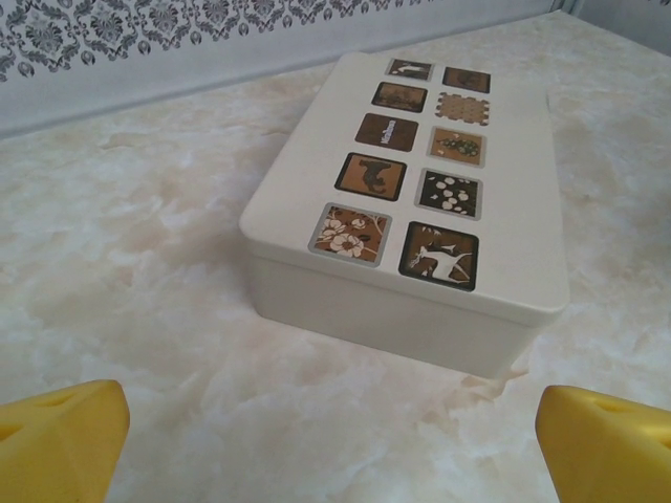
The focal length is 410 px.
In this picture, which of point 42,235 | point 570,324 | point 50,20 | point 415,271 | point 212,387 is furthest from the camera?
point 50,20

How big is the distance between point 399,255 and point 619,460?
151mm

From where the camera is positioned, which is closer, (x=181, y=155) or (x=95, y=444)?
(x=95, y=444)

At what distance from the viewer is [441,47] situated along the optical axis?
0.589 meters

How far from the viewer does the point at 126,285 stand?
0.986 ft

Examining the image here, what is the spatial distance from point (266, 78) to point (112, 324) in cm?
35.8

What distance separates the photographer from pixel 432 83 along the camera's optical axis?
0.337m

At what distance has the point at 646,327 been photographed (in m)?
0.291

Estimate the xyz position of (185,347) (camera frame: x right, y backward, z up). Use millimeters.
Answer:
(-94, -270, -61)

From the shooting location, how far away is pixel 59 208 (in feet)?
1.149

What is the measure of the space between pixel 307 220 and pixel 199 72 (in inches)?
14.79

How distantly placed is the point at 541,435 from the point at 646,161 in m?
0.456

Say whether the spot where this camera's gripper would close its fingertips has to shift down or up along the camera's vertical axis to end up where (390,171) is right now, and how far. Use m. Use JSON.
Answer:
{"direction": "up", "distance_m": 0.087}

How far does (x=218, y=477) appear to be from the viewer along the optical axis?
0.724 feet

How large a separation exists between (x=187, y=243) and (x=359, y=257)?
0.565 ft

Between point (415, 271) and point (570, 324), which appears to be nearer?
point (415, 271)

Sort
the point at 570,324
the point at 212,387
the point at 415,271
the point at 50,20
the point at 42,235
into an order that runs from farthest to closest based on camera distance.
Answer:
1. the point at 50,20
2. the point at 42,235
3. the point at 570,324
4. the point at 212,387
5. the point at 415,271

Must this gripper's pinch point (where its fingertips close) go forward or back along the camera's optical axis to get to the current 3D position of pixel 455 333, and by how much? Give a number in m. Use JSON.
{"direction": "forward", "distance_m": 0.139}

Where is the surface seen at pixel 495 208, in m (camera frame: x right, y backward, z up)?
(0.098, -0.243, 0.028)

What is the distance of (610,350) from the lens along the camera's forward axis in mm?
278

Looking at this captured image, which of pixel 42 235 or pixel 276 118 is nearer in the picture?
pixel 42 235

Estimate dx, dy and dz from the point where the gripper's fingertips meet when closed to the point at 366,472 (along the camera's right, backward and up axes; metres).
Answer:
(0.020, -0.131, -0.085)

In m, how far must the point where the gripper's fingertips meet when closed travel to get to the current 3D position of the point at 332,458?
0.157

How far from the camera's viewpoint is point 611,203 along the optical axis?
0.378m

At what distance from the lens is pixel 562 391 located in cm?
8.6

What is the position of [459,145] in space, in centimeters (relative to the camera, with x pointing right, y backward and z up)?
(9.0, -28.2, 7.5)

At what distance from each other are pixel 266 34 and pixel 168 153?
0.750ft
